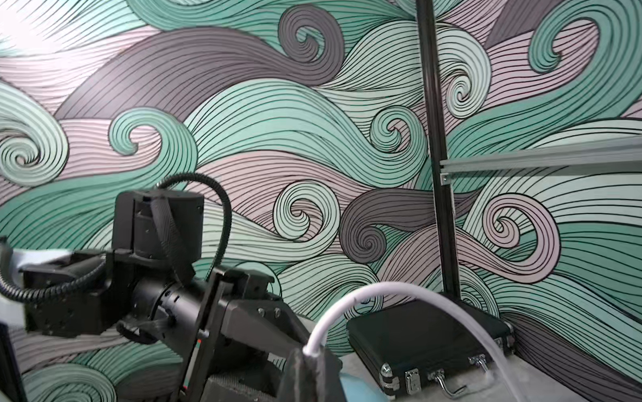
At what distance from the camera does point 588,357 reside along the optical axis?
47.0 cm

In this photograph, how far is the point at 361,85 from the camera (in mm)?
700

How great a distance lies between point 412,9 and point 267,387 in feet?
2.752

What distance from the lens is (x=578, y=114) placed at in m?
0.467

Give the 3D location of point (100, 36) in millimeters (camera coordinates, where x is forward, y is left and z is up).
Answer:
(519, 438, 302)

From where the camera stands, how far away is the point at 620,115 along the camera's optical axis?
1.388ft

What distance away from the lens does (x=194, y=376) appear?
6.57 inches

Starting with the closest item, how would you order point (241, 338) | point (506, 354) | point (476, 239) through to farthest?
point (241, 338)
point (506, 354)
point (476, 239)

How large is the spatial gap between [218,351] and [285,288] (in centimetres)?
51.0

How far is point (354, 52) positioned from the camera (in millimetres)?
690

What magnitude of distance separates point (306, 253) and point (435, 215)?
379 millimetres

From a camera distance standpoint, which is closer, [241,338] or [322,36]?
[241,338]

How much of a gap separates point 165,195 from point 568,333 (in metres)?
0.668

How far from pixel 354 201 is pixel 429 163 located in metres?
0.238

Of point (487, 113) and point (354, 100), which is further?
point (354, 100)

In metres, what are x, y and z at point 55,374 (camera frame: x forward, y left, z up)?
(0.537, 0.569, -0.345)

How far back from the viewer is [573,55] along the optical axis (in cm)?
46.5

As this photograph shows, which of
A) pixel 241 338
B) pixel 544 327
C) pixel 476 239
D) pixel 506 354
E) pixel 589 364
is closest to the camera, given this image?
pixel 241 338

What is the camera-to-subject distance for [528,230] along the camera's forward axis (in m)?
0.557

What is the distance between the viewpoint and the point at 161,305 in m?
0.202

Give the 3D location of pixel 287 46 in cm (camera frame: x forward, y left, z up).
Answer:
(64.1, 8.0, 33.7)

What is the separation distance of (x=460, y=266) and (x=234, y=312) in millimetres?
707

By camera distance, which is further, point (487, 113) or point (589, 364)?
point (487, 113)
